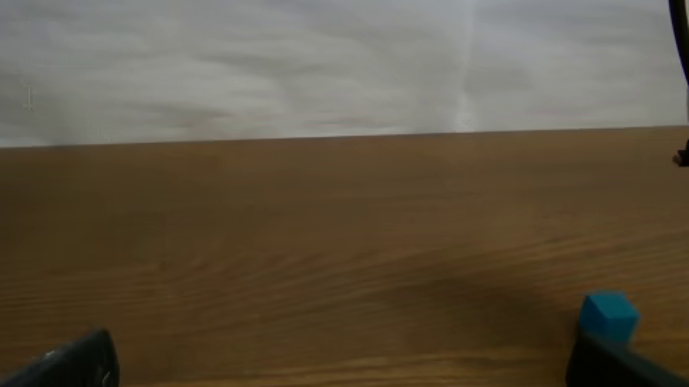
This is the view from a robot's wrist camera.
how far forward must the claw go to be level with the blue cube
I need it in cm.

About 18.8 centimetres along the axis.

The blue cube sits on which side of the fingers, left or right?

Easy: right.

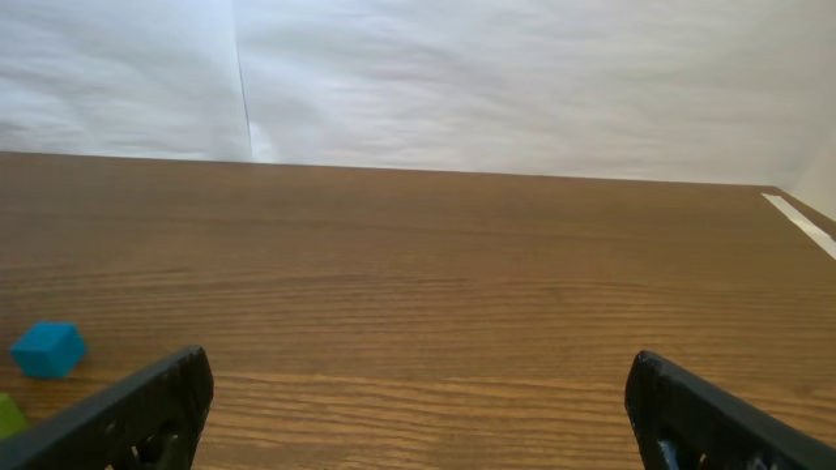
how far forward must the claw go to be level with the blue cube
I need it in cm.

About 14.1 centimetres along the axis.

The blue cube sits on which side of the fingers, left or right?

Easy: left.

